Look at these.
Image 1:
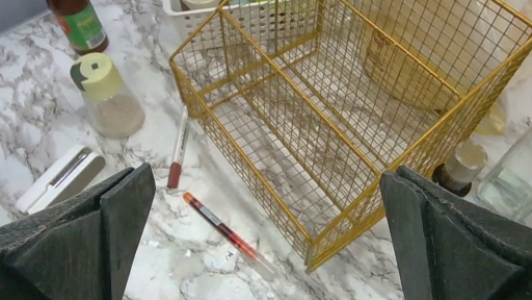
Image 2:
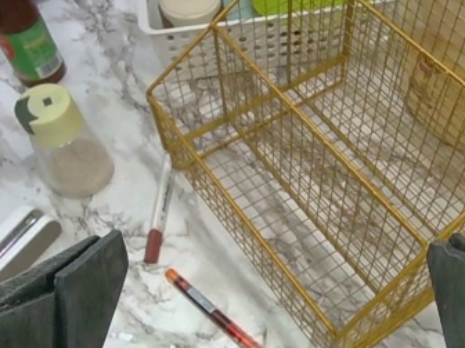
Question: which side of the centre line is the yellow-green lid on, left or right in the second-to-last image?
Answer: Left.

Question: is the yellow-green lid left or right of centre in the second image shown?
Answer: Left.

